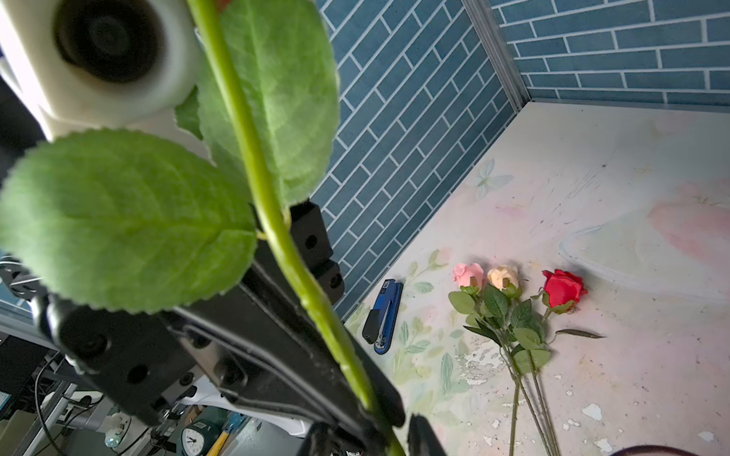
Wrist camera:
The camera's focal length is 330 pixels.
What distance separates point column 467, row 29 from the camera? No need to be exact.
Roughly 30 inches
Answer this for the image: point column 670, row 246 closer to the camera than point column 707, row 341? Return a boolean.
False
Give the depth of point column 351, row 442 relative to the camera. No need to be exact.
Roughly 4 inches
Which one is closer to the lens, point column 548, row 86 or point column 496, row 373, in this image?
Point column 496, row 373
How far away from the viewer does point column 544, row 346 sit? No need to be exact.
Roughly 19 inches
